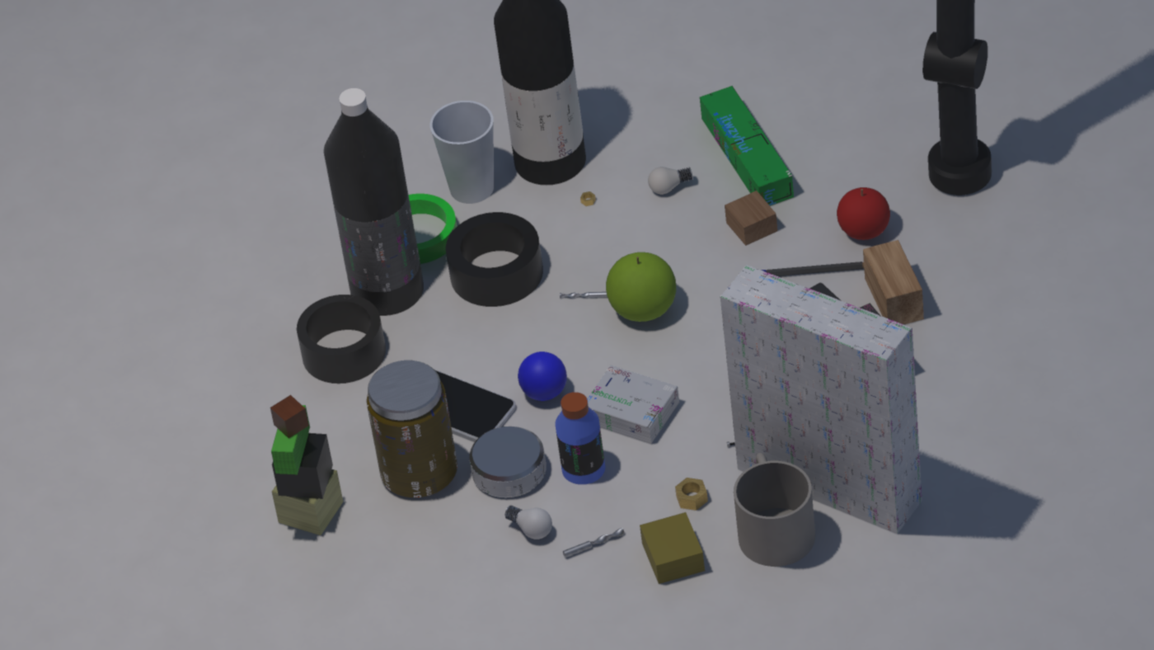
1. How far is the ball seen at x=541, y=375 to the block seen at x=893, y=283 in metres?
About 0.42m.
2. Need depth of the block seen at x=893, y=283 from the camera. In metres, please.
About 4.90m.
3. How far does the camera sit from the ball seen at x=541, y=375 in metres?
About 4.85m.
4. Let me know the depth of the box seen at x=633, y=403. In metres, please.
About 4.83m.
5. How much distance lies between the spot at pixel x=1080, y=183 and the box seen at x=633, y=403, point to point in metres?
About 0.63m.
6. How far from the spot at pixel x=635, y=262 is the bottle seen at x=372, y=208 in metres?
About 0.31m.
